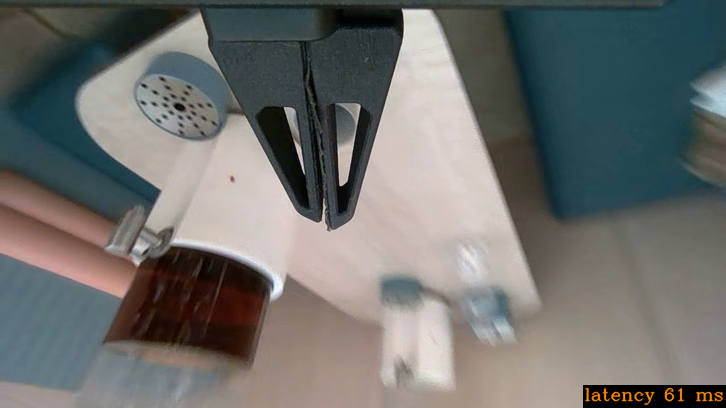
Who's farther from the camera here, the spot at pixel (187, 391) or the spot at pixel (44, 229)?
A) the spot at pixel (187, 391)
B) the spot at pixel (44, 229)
B) the spot at pixel (44, 229)

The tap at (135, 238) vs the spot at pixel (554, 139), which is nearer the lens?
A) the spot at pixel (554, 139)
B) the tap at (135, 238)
B) the tap at (135, 238)

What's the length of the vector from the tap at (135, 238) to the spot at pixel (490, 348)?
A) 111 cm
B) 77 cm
A) 111 cm

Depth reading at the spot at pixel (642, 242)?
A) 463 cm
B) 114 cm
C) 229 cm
B) 114 cm

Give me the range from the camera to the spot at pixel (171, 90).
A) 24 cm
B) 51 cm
B) 51 cm

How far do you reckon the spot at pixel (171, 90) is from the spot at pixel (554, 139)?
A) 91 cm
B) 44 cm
A) 91 cm

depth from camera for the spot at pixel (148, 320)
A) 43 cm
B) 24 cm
A) 43 cm

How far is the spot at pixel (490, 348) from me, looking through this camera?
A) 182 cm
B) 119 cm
B) 119 cm

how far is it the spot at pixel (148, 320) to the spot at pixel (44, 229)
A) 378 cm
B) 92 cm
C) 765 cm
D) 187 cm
B) 92 cm

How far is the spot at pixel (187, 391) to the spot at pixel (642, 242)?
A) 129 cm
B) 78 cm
A) 129 cm

